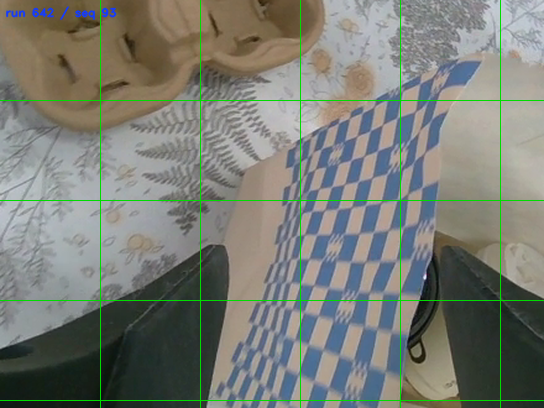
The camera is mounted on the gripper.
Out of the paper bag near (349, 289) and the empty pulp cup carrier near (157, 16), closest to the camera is the paper bag.
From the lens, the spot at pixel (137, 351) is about 8.7 cm away.
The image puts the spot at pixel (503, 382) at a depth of 9.1 cm.
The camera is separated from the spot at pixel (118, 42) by 39.1 cm.
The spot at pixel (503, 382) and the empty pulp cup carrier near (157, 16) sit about 33.3 cm from each other.
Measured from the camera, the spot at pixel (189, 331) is 11.5 cm away.
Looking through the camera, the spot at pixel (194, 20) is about 36.5 cm away.
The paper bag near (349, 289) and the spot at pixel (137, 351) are 12.2 cm apart.
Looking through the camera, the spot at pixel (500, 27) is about 52.0 cm away.
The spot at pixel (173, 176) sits 41.2 cm from the camera.
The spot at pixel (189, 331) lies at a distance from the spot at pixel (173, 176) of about 30.6 cm.
